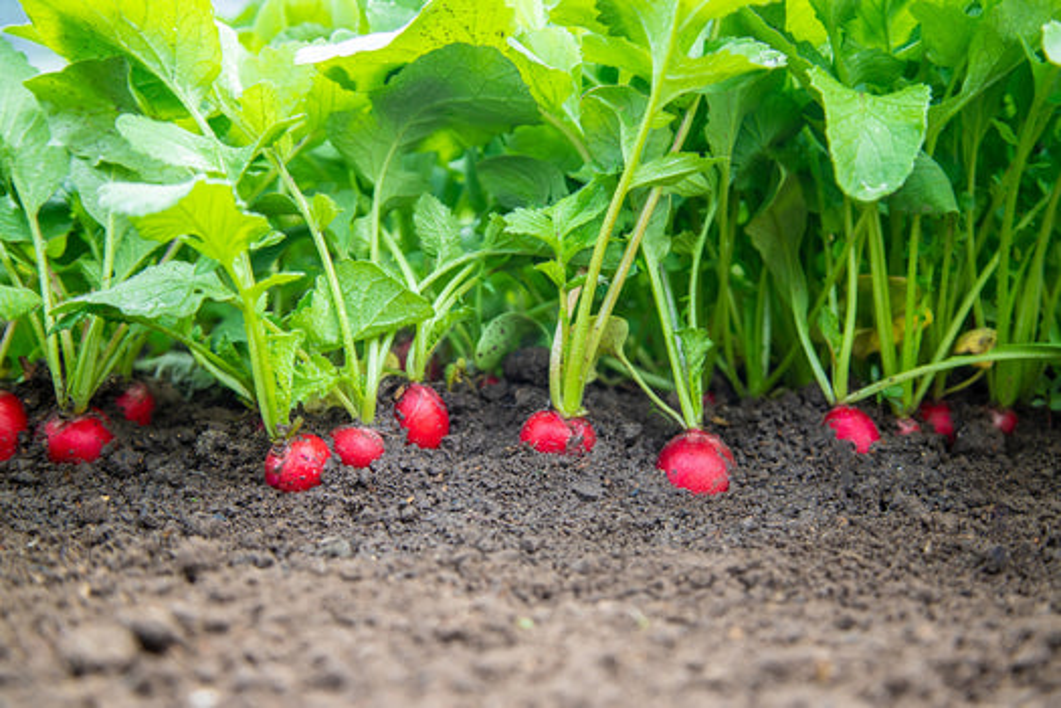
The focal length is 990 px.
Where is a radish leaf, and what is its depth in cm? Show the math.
Location: (872, 134)
Endpoints: (817, 67), (894, 191)
Span in the image = sqrt((894 - 817)^2 + (191 - 67)^2) = 146 px
Actual span: about 5.3 cm
Distance = focal length * actual span / span in the image = 990 * 5.3 / 146 = 35.9 cm
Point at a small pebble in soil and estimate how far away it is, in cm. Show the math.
Location: (98, 648)
Endpoints: (59, 650), (136, 646)
Span in the image = sqrt((136 - 59)^2 + (650 - 646)^2) = 77 px
Actual span: about 2.2 cm
Distance = focal length * actual span / span in the image = 990 * 2.2 / 77 = 28.3 cm
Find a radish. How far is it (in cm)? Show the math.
Location: (698, 462)
Endpoints: (661, 452), (728, 472)
Span in the image = sqrt((728 - 661)^2 + (472 - 452)^2) = 70 px
Actual span: about 3.0 cm
Distance = focal length * actual span / span in the image = 990 * 3.0 / 70 = 42.4 cm
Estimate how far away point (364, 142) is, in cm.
46.1
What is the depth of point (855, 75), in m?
0.415
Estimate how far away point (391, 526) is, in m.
0.383
